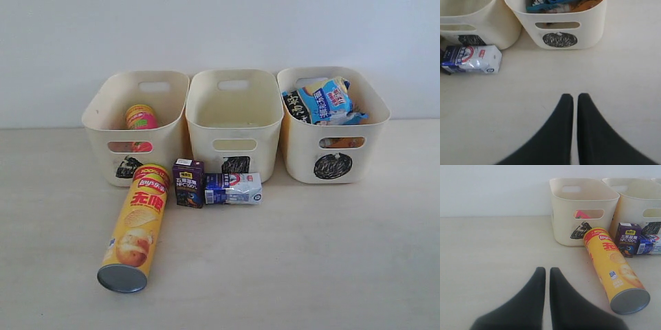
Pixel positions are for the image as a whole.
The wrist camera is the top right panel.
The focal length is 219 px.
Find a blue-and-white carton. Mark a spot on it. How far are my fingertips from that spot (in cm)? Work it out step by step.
Where the fingertips would meet: at (577, 108), depth ≈ 12.0 cm
Blue-and-white carton: at (471, 59), depth ≈ 43.0 cm
Forward = object depth − fingertip depth = 43.0 − 12.0 = 31.0 cm
Right of the fingertips ≈ -20.7 cm
Down from the fingertips ≈ -1.5 cm
Distance = √(forward² + right² + down²) = √(31.0² + (-20.7)² + (-1.5)²) = 37.3 cm
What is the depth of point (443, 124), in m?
0.428
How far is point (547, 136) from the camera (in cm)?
7.5
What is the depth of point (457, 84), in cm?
46.4
